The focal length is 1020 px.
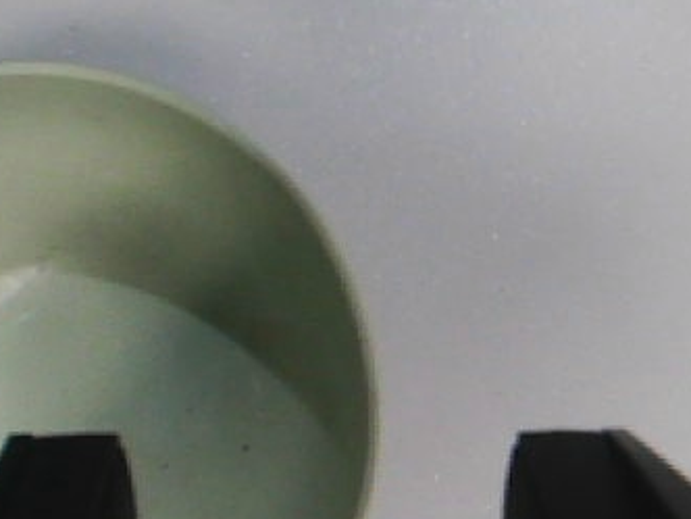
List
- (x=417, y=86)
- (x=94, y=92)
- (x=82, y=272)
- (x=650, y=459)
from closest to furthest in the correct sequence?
(x=650, y=459), (x=94, y=92), (x=82, y=272), (x=417, y=86)

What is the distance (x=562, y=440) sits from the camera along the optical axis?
0.361 ft

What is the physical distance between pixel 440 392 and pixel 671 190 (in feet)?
0.24

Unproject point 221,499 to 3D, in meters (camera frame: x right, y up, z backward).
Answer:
(-0.027, -0.052, -0.224)

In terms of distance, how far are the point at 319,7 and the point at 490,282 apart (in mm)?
78

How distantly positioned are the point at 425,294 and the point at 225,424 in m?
0.06

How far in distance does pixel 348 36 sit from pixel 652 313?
97 millimetres

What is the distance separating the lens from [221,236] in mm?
205

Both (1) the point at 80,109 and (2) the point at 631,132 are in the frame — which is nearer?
(1) the point at 80,109

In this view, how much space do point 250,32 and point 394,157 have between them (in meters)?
0.05

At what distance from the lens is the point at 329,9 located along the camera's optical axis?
0.25 metres

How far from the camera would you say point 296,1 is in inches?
9.81

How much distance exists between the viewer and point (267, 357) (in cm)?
22.4

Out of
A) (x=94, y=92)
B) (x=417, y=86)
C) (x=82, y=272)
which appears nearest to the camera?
(x=94, y=92)

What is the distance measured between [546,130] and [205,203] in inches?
3.57

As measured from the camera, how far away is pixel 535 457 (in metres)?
0.11

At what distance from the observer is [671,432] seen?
0.24 meters

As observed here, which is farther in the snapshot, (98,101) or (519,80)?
(519,80)

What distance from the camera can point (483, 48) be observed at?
0.25 m

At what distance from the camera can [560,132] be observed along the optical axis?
0.807ft

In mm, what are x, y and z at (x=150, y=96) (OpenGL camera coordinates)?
(-34, 28, -177)

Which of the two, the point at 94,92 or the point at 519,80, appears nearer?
the point at 94,92

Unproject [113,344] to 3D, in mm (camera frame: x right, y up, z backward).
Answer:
(-52, -19, -228)
